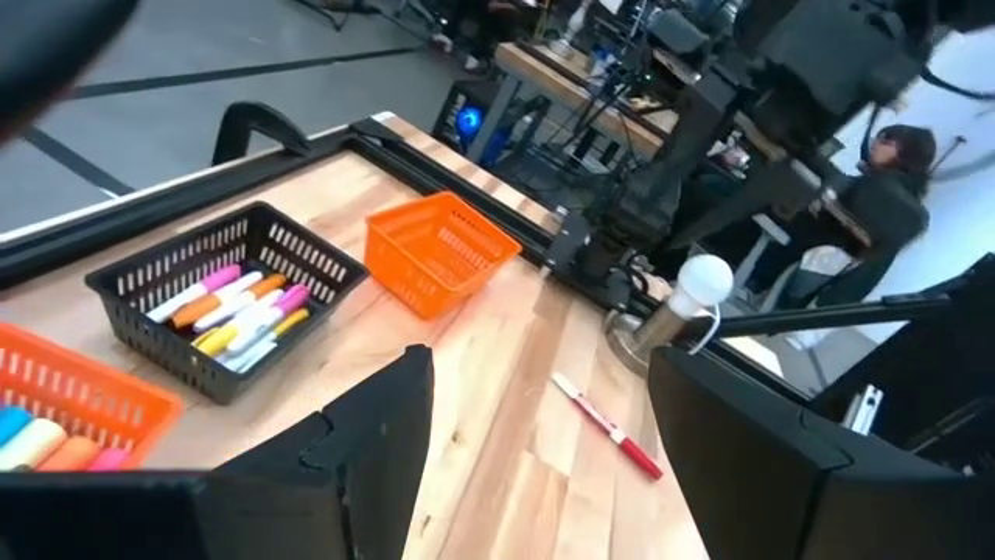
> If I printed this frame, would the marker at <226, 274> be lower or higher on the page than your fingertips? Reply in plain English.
The marker at <226, 274> is higher in the frame.
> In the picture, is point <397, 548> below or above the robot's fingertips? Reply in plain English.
In the picture, point <397, 548> is below the robot's fingertips.
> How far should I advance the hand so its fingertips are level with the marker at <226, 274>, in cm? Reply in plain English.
Only counting the approach direction, the marker at <226, 274> is forward of the fingertip plane by 27.4 cm.
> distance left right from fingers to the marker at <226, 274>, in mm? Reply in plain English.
Lining my fingers up with the marker at <226, 274> takes a sideways move of 226 mm to the left.
